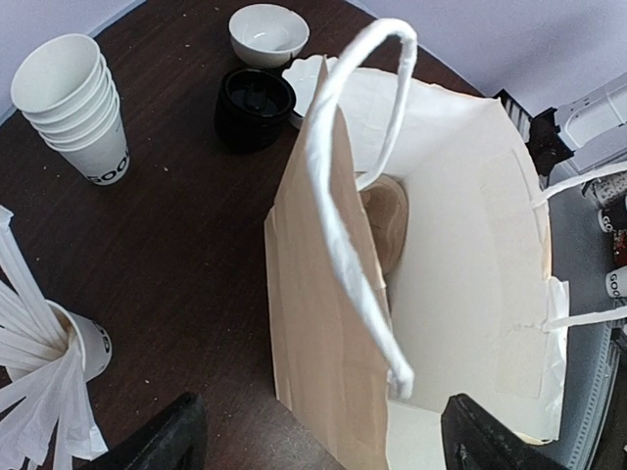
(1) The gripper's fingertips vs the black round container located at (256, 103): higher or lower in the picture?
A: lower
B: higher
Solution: A
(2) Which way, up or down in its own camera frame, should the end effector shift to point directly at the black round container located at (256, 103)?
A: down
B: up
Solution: B
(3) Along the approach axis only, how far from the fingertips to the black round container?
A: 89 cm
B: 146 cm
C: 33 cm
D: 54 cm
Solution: C
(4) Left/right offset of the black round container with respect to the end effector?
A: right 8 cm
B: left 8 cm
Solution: B
